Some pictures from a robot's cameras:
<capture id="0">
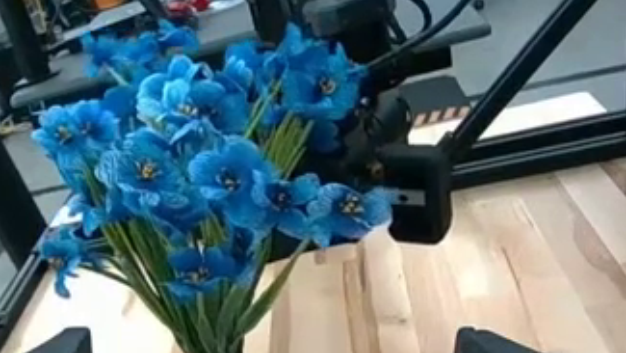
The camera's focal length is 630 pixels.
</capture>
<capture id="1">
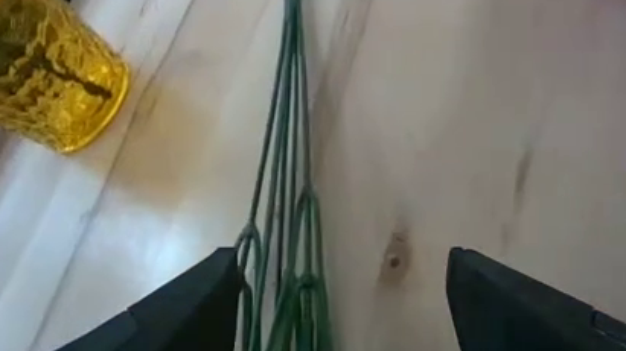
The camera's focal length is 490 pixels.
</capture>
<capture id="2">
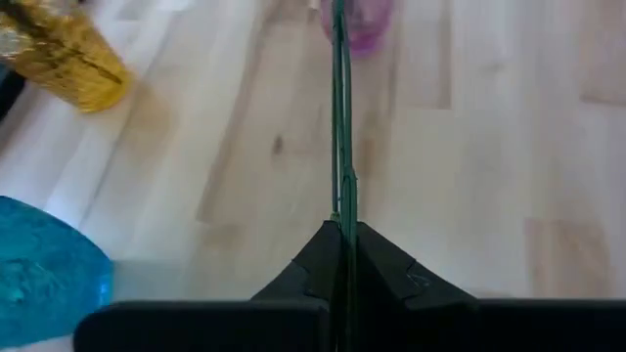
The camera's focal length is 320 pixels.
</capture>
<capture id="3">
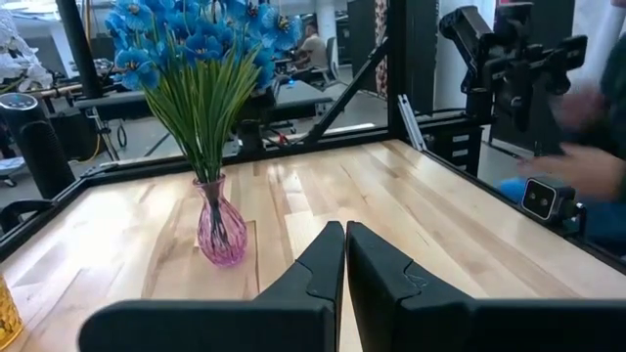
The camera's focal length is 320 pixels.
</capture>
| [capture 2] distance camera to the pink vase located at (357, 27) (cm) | 24.5 |
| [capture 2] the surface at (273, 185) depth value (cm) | 23.2 |
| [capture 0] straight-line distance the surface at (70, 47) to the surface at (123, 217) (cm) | 105.5 |
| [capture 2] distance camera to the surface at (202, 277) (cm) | 21.1 |
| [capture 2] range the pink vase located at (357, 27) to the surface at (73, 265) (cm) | 25.0 |
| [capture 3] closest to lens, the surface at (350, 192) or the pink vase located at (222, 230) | pink vase located at (222, 230) |
